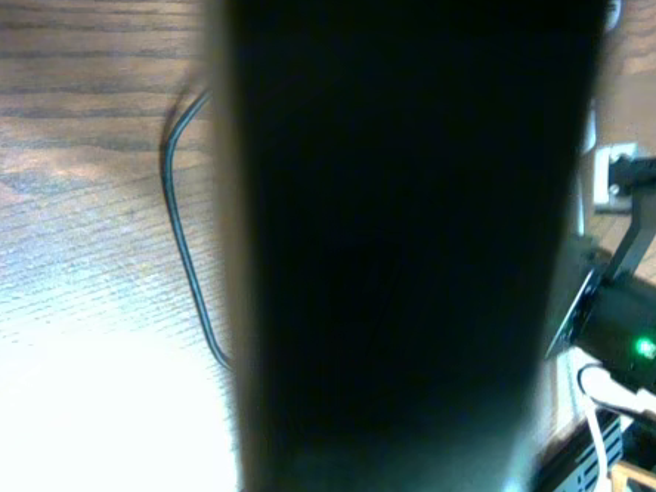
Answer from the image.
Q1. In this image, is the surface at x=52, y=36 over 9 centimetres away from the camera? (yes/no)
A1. Yes

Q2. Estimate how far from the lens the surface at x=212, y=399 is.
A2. 29.3 centimetres

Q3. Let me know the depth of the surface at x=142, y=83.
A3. 25.3 centimetres

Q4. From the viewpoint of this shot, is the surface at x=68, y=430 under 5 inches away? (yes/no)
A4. No

